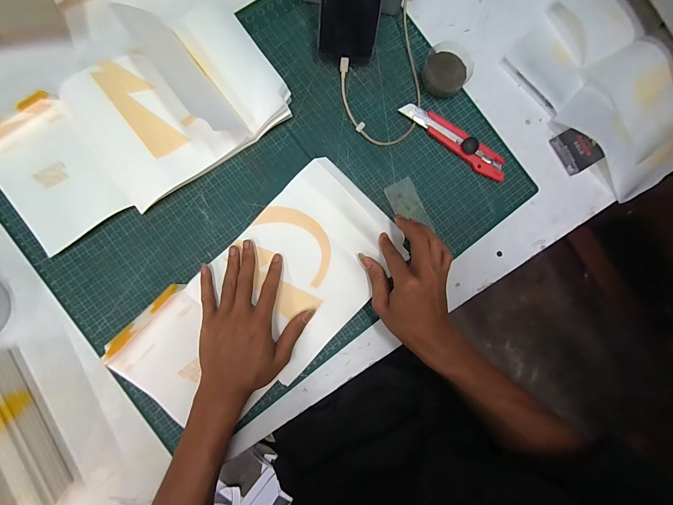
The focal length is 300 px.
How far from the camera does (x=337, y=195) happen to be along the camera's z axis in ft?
1.26

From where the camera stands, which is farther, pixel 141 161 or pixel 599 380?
pixel 599 380

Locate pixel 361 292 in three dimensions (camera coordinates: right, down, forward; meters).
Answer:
(0.031, 0.051, 0.378)

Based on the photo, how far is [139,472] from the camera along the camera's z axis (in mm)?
363

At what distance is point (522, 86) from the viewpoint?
1.473ft

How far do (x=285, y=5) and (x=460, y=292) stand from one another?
1.535 ft

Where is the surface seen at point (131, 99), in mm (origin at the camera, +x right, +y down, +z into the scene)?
(-251, -187, 368)

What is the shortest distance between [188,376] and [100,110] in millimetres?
340

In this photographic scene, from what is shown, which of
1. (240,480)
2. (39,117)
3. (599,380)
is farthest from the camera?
(599,380)

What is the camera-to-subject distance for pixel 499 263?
1.378 ft

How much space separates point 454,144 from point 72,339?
21.57 inches

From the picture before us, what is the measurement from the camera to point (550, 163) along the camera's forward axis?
0.44 m

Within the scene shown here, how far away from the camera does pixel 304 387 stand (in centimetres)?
38.3

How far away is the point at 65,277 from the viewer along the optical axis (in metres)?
0.36

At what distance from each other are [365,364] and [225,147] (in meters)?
0.33

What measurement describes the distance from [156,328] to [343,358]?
0.744 ft

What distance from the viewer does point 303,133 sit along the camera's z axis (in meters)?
0.41

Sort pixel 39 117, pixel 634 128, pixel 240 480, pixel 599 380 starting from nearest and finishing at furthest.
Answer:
pixel 39 117 < pixel 634 128 < pixel 240 480 < pixel 599 380

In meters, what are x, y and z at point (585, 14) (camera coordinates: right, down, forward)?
(0.383, -0.365, 0.461)

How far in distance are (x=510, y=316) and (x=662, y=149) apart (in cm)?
79.5

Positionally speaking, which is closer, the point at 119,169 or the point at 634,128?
the point at 119,169

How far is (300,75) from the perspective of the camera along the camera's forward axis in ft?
1.35

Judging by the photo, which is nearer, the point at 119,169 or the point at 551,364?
the point at 119,169
